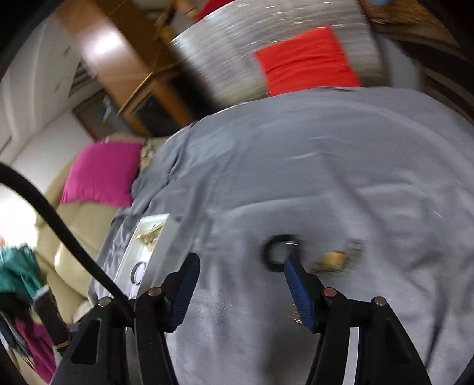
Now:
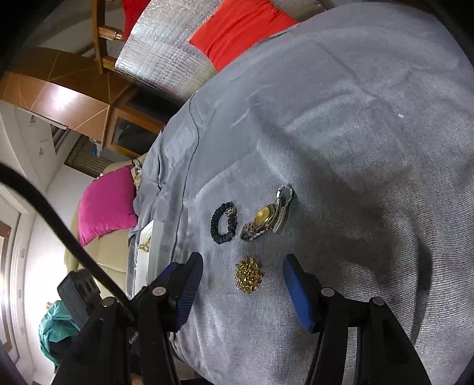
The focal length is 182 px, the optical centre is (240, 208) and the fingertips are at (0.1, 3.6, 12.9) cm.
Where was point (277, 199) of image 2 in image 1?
[349, 248]
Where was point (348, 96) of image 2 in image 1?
[409, 186]
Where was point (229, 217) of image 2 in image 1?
[292, 250]
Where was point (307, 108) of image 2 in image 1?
[378, 181]
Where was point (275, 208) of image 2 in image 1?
[346, 256]
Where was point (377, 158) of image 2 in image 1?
[422, 240]
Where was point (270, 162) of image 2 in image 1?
[342, 214]
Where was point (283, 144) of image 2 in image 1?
[357, 204]
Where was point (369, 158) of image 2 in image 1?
[418, 238]
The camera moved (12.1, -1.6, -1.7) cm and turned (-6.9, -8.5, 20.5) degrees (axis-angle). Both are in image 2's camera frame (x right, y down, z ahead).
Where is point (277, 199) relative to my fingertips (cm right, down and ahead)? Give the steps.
In image 1: (349, 248)
Lens distortion: too large to triangulate
Depth by eye ≈ 18.0 cm
Right of the camera = (x − centre x) × depth ÷ focal length = (277 − 240) × 18.0 ÷ 182 = 3.7 cm
Down from the camera = (y − centre y) × depth ÷ focal length = (199 − 208) × 18.0 ÷ 182 = -0.9 cm
Offset = (right, down, depth) − fingertips = (3.7, -0.9, 18.0) − (0.1, 3.6, 12.9) = (3.6, -4.5, 5.1) cm
Would closing now pinch that exact spot? no
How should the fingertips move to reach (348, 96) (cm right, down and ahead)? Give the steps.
In image 1: (409, 186)
Lens distortion: too large to triangulate
Depth by eye ≈ 14.7 cm
Right of the camera ≈ 12.0 cm
Down from the camera ≈ -12.4 cm
Offset = (right, down, depth) − fingertips = (12.0, -12.4, 14.7) − (0.1, 3.6, 12.9) = (11.9, -16.0, 1.8) cm
Would closing now pinch that exact spot? no
